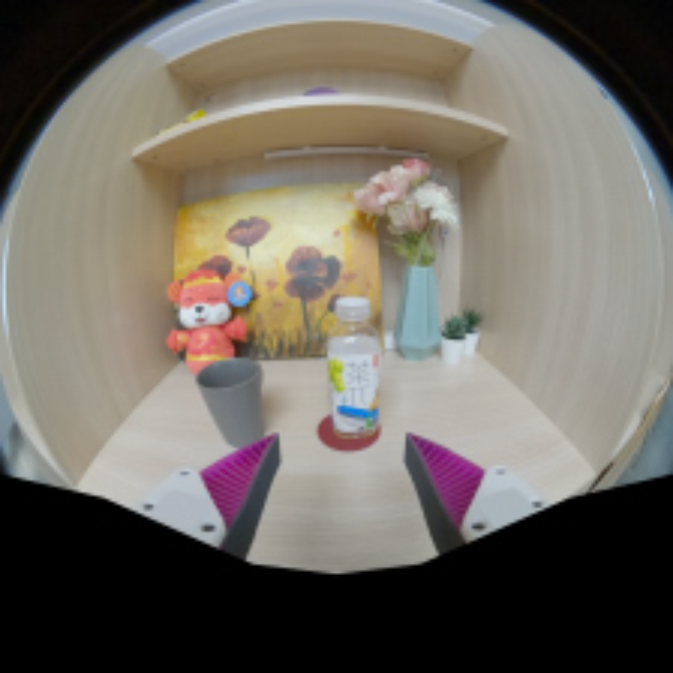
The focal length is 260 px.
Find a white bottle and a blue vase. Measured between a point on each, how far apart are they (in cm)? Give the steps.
White bottle: at (353, 347), depth ≈ 28.7 cm
Blue vase: at (416, 325), depth ≈ 52.0 cm
Offset in the image plane ≈ 14.7 cm
Depth offset = 52.0 − 28.7 = 23.3 cm
Total distance = √(offset in the image plane² + depth offset²) = √(14.7² + 23.3²) = 27.5 cm
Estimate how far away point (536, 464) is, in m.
0.232
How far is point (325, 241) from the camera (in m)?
0.548
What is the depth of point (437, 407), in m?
0.392
